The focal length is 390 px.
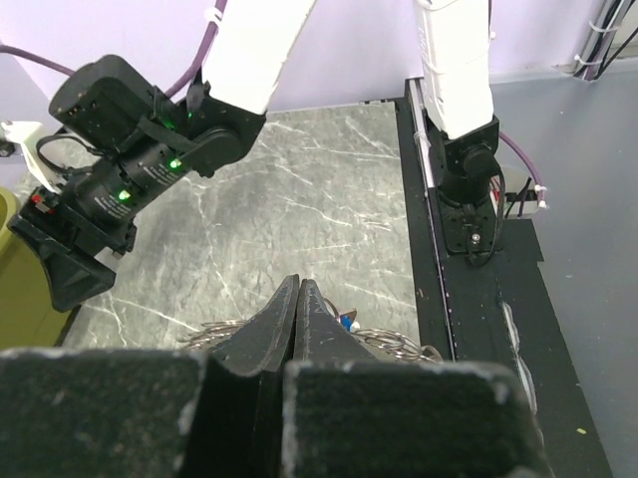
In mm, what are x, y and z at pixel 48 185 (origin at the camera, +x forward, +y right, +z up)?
(347, -242, 50)

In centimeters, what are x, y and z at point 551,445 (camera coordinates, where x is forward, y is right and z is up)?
(36.4, 22.1, -19.3)

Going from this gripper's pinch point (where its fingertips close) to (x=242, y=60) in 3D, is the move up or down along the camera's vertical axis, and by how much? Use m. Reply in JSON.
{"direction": "up", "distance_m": 0.160}

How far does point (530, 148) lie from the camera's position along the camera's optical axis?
582mm

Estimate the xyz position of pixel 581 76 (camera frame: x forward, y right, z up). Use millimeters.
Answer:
(658, 450, 282)

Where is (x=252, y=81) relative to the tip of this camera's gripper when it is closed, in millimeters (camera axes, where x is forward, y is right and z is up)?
(167, -47, 148)

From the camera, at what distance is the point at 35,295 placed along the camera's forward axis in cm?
45.1

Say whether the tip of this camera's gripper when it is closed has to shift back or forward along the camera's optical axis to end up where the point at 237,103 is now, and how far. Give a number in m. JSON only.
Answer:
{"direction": "forward", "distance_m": 0.175}

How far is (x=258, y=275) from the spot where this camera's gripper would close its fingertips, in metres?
0.386

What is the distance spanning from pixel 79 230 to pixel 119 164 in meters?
0.076

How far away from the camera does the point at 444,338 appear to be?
445mm

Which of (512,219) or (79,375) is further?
(512,219)

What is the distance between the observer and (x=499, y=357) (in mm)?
418

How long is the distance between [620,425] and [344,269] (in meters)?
0.322

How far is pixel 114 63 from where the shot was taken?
30.5 centimetres

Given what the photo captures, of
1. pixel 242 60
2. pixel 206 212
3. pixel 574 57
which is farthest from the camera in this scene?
pixel 574 57

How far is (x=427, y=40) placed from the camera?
34.3cm

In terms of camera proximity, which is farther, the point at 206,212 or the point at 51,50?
the point at 51,50

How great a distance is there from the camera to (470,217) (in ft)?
1.675

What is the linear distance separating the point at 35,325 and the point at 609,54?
929 mm

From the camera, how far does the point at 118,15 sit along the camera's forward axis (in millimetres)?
641

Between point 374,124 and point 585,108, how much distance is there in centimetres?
33.5

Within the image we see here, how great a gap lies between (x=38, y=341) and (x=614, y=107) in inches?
34.61

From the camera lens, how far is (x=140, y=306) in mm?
526

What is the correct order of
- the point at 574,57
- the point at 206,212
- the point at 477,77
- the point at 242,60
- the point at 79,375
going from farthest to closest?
1. the point at 574,57
2. the point at 206,212
3. the point at 477,77
4. the point at 242,60
5. the point at 79,375

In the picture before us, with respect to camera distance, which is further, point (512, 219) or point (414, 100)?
point (414, 100)

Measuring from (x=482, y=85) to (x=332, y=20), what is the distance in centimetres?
36.2
